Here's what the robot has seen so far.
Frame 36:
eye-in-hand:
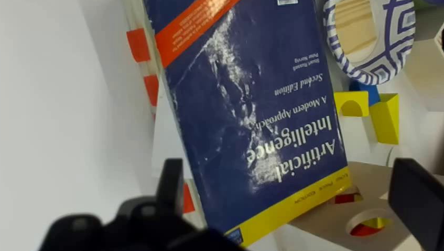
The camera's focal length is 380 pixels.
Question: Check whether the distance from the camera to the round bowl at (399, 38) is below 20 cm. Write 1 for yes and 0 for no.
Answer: 0

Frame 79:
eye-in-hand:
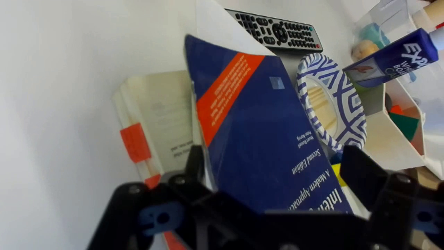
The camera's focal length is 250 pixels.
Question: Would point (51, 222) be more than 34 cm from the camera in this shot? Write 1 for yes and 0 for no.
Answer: 0

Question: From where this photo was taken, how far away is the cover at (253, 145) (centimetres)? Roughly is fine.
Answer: 21

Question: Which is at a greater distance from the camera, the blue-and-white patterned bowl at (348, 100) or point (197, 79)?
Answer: blue-and-white patterned bowl at (348, 100)

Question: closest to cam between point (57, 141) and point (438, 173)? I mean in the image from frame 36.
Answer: point (57, 141)

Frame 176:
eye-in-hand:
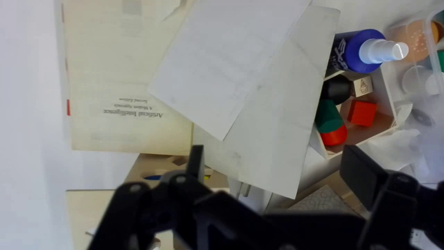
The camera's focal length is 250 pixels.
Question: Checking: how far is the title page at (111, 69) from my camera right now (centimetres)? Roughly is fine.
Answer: 36

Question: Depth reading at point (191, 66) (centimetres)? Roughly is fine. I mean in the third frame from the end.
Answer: 32

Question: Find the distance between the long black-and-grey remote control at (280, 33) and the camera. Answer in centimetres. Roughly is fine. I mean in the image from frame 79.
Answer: 35

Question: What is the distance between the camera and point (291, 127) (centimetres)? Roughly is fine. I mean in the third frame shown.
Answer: 34

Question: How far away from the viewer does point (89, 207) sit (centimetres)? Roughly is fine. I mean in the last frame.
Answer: 31

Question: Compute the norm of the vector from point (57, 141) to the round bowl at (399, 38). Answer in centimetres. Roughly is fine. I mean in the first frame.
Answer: 42

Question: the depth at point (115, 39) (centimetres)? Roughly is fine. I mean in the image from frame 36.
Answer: 34

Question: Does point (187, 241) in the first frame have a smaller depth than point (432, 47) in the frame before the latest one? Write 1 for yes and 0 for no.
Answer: 1

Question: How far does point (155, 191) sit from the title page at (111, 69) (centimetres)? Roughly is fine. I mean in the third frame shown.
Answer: 30

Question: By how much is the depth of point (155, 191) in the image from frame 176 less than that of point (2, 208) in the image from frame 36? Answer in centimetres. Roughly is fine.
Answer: 19

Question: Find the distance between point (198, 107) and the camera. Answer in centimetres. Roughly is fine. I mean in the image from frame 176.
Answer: 36

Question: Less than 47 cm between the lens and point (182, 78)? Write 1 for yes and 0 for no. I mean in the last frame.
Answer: 1

